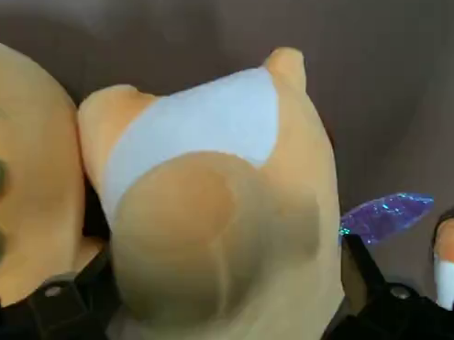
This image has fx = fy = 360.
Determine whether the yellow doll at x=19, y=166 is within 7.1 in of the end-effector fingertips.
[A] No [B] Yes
[B]
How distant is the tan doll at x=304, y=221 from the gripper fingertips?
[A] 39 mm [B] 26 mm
[A]
